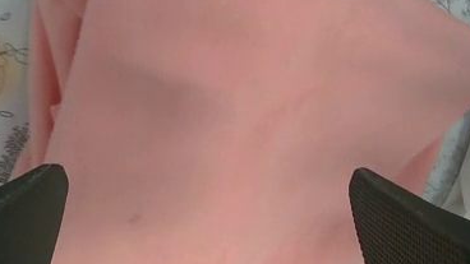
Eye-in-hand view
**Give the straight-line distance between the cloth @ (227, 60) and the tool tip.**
The fingertips are 0.059 meters from the cloth @ (227, 60).

